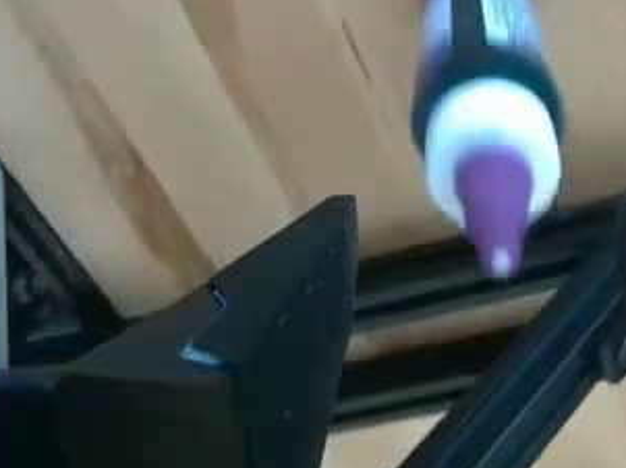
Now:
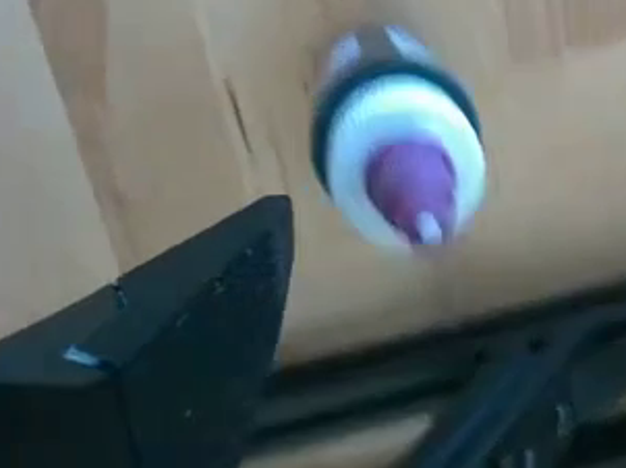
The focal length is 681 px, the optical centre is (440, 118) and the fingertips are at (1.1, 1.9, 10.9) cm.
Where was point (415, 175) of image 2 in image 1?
[492, 204]
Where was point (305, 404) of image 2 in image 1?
[427, 284]
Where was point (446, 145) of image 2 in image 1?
[526, 154]
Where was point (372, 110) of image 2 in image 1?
[460, 120]
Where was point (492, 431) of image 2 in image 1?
[596, 314]
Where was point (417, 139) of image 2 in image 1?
[500, 152]
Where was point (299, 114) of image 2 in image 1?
[407, 51]
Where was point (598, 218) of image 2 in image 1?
out of view
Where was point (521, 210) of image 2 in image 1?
out of view
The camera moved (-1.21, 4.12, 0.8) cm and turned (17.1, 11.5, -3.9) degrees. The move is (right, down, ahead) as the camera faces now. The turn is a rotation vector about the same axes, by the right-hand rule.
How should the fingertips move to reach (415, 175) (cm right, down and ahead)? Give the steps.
Same point in image 1: (492, 204)
Lens distortion: small
Without the rotation = (492, 204) rotated by (-17.1, -11.5, 3.9) degrees = (338, 426)
Disparity in y = 426 - 175 = 251 px
Pixels from centre = 426 - 118 = 308 px
Depth = (focal length * move down - pixels from centre * move ahead) / disparity = (681 * 4.12 - 308 * 0.8) / 251 = (2805.72 - 246.4) / 251 = 2559.32 / 251 = 10.2 cm
Right of the camera = (x - centre x) * depth / focal length = (415 - 440) * 10.2 / 681 = -0.4 cm
Down from the camera = (y - centre y) * depth / focal length = (175 - 118) * 10.2 / 681 = 0.9 cm
From the fingertips = (right, down, depth) - fingertips = (-0.4, 0.9, 10.2) - (1.1, 1.9, 10.9) = (-1.5, -1.0, -0.7) cm
Would closing now pinch that exact spot? maybe
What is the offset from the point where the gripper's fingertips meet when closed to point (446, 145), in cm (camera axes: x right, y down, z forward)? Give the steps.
Same point in image 1: (526, 154)
Lens distortion: small
Without the rotation = (526, 154) rotated by (-17.1, -11.5, 3.9) degrees = (379, 369)
Disparity in y = 369 - 145 = 224 px
Pixels from centre = 369 - 118 = 251 px
Depth = (focal length * move down - pixels from centre * move ahead) / disparity = (681 * 4.12 - 251 * 0.8) / 224 = (2805.72 - 200.8) / 224 = 2604.92 / 224 = 11.6 cm
Right of the camera = (x - centre x) * depth / focal length = (446 - 440) * 11.6 / 681 = 0.1 cm
Down from the camera = (y - centre y) * depth / focal length = (145 - 118) * 11.6 / 681 = 0.5 cm
From the fingertips = (right, down, depth) - fingertips = (0.1, 0.5, 11.6) - (1.1, 1.9, 10.9) = (-1.0, -1.4, 0.7) cm
Would closing now pinch that exact spot? maybe
